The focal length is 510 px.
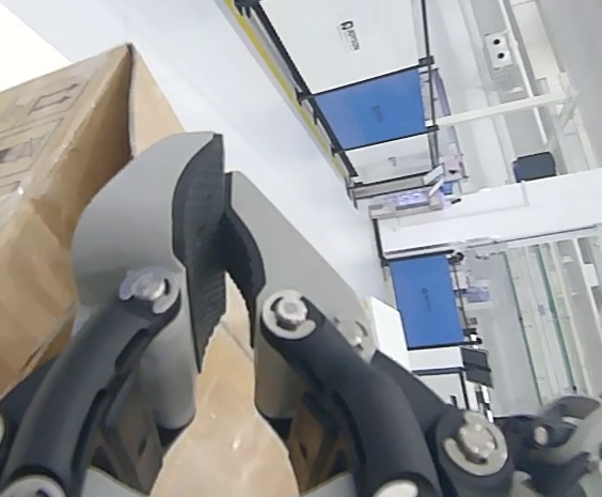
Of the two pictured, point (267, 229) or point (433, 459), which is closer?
point (433, 459)

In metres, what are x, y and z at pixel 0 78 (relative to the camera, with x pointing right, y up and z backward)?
(-0.223, 0.125, -0.338)

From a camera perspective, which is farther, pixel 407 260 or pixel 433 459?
pixel 407 260

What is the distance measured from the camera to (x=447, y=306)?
586.0 cm

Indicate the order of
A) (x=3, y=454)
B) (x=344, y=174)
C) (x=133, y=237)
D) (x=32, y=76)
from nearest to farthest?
(x=3, y=454), (x=133, y=237), (x=32, y=76), (x=344, y=174)

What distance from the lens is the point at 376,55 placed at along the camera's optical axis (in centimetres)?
381.5

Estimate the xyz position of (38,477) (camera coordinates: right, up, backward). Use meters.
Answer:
(-0.033, -0.029, -0.064)

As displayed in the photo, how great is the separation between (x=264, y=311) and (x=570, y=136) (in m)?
6.973

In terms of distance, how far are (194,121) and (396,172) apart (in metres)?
3.919

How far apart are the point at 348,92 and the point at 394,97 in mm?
441

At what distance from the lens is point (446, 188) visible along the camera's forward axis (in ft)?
19.355

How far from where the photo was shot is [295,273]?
0.339 ft

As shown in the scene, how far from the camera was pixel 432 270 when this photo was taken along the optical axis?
5999 millimetres

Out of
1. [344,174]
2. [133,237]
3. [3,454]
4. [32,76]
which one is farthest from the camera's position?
[344,174]

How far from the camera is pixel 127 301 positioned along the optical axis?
0.286 ft

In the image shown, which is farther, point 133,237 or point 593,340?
point 593,340

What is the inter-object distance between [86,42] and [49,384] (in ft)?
5.631

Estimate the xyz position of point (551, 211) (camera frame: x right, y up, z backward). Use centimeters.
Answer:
(258.4, 40.7, -573.9)

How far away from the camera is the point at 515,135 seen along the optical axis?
6189 mm

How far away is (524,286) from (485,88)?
94.67 inches

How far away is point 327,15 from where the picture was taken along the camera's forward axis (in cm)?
329.2

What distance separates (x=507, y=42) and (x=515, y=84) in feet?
1.609

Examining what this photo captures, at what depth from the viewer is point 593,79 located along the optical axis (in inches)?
241.38
